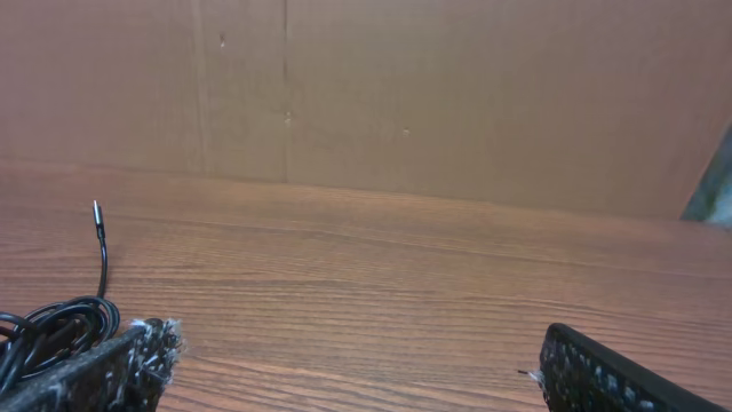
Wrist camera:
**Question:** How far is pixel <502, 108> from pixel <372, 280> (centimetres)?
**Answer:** 34.5

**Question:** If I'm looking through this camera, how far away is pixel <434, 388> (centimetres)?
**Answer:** 29.5

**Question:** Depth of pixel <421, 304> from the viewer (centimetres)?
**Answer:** 38.3

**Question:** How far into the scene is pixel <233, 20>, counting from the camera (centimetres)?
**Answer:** 54.9

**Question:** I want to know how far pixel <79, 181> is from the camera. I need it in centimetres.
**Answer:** 60.5

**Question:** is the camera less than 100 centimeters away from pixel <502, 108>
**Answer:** Yes

